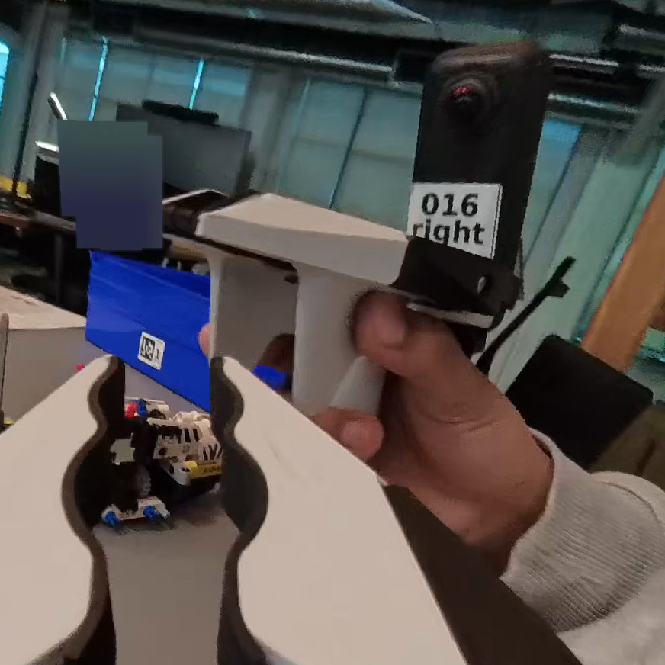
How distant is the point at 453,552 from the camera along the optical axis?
3.40 inches

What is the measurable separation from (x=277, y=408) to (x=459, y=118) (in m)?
0.198

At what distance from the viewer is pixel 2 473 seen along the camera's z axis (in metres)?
0.084

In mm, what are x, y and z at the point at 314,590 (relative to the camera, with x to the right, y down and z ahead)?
(-2, 33, 75)

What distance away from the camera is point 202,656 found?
23.3cm

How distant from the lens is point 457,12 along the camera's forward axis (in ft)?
17.653

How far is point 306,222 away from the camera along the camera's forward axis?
0.172m

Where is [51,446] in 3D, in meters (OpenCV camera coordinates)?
(-0.046, 0.018, 0.092)

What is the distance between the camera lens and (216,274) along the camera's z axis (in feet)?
0.658

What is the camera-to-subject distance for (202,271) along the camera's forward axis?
14.062 feet

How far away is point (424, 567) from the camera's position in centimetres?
8.3

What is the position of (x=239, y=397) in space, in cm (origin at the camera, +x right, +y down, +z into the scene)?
(-1.8, 1.3, 11.7)

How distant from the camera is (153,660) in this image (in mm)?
218
